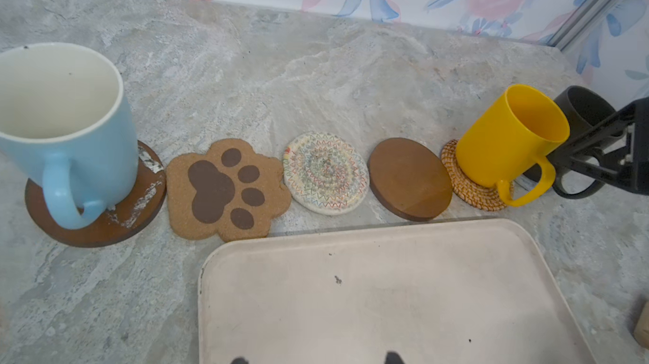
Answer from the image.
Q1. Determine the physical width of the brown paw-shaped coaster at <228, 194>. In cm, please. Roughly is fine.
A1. 11 cm.

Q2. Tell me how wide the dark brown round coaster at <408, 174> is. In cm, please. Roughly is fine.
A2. 11 cm.

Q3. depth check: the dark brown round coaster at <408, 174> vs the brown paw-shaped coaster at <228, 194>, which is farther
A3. The dark brown round coaster.

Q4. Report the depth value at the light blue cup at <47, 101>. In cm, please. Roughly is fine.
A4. 24 cm.

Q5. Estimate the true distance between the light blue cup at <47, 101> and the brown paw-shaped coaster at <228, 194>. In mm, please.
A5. 155 mm.

